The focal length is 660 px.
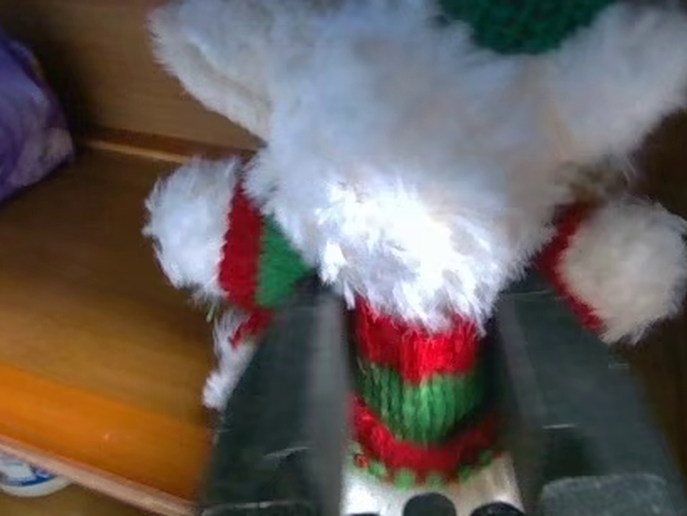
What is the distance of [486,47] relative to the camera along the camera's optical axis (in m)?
0.085

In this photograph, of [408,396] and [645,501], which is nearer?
[645,501]

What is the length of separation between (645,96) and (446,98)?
0.087 feet

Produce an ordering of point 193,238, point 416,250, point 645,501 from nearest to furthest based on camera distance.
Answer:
point 645,501 < point 416,250 < point 193,238

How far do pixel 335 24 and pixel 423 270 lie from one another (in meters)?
0.035

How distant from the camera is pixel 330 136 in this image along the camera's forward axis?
8.5cm

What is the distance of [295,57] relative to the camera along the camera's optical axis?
3.56 inches

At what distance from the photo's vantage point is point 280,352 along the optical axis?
0.082 metres

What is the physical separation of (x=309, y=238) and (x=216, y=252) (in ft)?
0.079

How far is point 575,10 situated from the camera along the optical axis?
0.270 ft

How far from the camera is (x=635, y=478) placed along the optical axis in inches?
2.48

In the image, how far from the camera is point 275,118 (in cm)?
9.3

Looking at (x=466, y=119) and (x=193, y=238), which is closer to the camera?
(x=466, y=119)

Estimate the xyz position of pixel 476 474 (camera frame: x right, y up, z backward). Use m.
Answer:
(0.020, -0.033, -0.103)

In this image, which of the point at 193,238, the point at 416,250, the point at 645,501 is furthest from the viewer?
the point at 193,238

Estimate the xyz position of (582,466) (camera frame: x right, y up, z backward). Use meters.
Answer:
(0.024, -0.021, -0.068)

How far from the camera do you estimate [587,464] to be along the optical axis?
0.221ft

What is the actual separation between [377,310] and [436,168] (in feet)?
0.067

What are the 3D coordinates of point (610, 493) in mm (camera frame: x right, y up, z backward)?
(25, -22, -62)

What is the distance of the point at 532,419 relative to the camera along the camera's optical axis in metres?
0.072

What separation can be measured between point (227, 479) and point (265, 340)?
1.9 cm

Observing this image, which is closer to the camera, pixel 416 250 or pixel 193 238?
pixel 416 250

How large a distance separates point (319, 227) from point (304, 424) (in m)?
0.027
